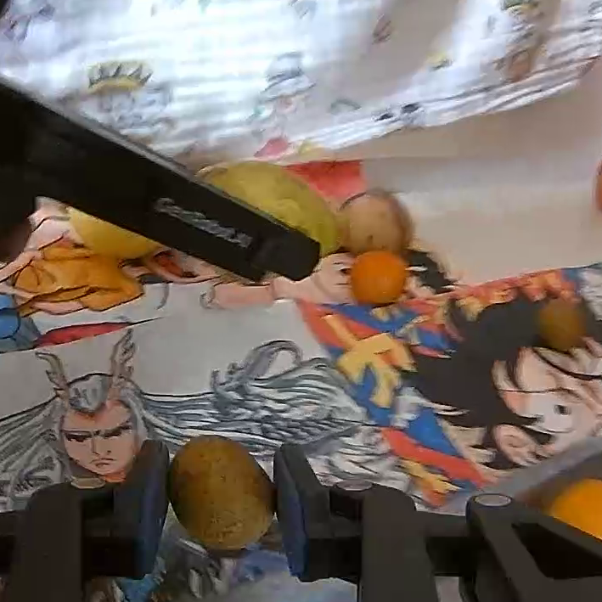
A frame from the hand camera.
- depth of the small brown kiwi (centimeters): 12.5
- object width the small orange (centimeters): 3.3
